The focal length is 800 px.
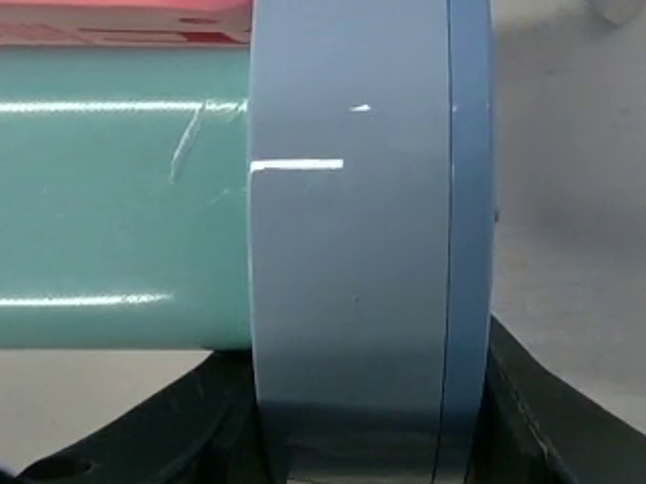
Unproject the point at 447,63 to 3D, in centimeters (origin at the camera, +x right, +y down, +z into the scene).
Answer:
(1.4, -2.0, 8.8)

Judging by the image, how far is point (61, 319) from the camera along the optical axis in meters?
0.107

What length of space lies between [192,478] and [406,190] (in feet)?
0.122

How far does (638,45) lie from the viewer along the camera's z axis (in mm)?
190

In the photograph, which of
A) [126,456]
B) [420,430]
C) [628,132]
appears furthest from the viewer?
[628,132]

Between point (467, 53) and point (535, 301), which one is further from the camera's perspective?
point (535, 301)

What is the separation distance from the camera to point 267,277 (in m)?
0.091

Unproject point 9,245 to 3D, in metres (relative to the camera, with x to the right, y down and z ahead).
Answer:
(-0.040, 0.000, 0.105)

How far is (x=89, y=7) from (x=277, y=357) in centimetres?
5.2

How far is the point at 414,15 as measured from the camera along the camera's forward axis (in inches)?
3.56

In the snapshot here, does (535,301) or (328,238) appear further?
(535,301)

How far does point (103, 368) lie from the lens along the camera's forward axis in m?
0.296

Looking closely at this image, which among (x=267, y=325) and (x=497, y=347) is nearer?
(x=267, y=325)

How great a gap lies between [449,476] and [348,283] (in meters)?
0.035

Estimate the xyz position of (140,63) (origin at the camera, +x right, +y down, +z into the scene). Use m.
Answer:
(-0.023, -0.023, 0.104)

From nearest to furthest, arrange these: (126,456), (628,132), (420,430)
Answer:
(126,456), (420,430), (628,132)

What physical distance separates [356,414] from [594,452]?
0.102ft

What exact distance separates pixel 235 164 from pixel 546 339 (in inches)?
5.34

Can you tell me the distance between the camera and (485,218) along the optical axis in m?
0.088

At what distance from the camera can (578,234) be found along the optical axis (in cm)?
20.3

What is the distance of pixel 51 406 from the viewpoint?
0.312m

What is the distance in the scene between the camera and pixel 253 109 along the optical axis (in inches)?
3.53

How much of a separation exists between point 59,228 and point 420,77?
0.050 meters
